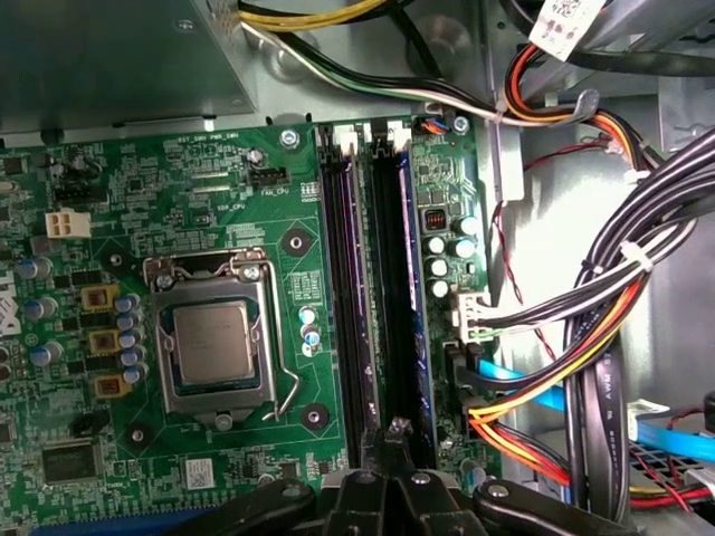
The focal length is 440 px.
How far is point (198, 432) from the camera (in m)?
0.188
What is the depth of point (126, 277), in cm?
18.3
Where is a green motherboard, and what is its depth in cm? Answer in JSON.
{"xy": [146, 201], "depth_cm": 18.3}
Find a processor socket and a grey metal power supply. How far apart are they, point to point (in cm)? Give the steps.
Processor socket: pixel (218, 341), depth ≈ 18.1 cm
Grey metal power supply: pixel (113, 57), depth ≈ 13.0 cm
Offset across the image ≈ 9.3 cm
Depth offset = 18.1 - 13.0 = 5.1 cm
Straight-line distance = √(offset across the image² + depth offset²) = √(9.3² + 5.1²) = 10.6 cm
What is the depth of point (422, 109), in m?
0.188
